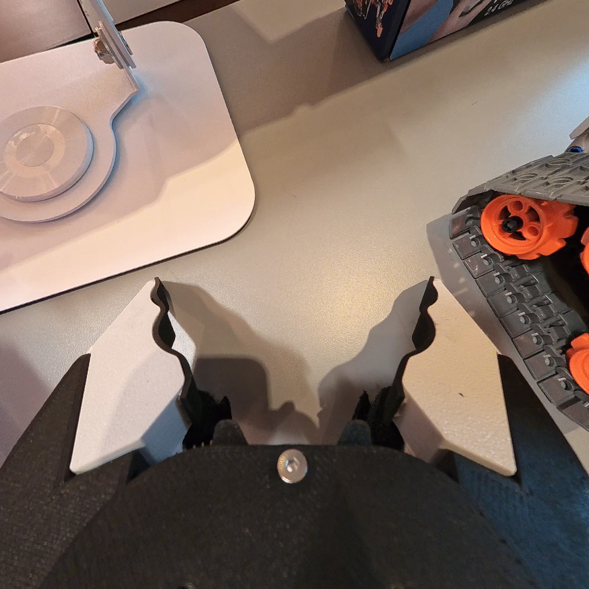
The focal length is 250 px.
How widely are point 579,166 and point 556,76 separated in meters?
0.132

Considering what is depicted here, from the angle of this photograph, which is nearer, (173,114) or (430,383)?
(430,383)

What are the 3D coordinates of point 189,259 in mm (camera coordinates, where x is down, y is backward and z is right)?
(-21, -144, -61)

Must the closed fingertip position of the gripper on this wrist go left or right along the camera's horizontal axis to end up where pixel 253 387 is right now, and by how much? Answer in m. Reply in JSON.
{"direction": "left", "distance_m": 0.022}

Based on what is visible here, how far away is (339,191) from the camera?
15.2cm

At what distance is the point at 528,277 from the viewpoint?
133 mm

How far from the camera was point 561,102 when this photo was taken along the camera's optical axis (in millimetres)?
162

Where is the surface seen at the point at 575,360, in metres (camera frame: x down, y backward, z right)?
(0.032, -0.117, 0.133)

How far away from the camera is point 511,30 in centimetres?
17.3

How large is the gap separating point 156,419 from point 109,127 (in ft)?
0.587

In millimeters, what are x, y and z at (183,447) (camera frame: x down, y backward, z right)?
(77, -125, -56)

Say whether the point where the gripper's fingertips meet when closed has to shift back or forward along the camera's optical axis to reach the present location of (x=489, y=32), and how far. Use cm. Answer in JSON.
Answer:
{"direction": "forward", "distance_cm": 2.1}

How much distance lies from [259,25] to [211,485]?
26.1cm

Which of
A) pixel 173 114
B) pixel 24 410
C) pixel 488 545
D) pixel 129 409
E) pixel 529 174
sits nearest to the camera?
pixel 488 545

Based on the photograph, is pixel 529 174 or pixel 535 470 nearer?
pixel 535 470

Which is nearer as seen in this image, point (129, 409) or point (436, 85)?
point (129, 409)

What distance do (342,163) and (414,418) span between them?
0.147 metres

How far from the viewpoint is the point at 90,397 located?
0.066 metres

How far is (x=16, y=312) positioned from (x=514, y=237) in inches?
10.71

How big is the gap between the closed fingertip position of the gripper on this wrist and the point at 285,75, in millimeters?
134

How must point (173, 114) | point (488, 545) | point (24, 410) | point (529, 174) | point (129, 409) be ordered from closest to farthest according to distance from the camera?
point (488, 545), point (129, 409), point (529, 174), point (24, 410), point (173, 114)

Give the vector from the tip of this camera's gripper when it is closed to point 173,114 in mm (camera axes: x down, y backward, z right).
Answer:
(-99, -6, -77)

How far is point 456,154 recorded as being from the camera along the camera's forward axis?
156mm

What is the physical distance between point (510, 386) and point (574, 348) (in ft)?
0.299

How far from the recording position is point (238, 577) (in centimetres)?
3.7

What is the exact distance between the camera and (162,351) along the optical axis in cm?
8.0

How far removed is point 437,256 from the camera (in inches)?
5.66
